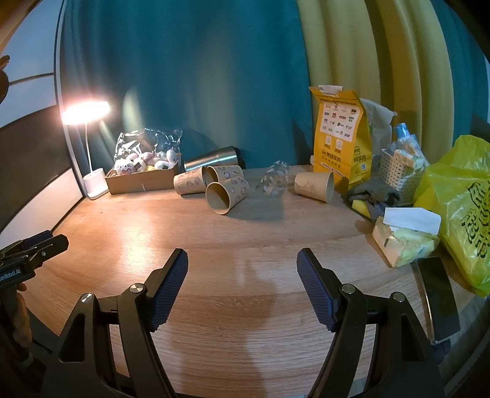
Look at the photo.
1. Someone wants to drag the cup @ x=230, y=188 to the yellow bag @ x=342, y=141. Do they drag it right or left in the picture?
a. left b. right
b
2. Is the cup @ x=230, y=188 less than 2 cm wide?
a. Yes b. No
b
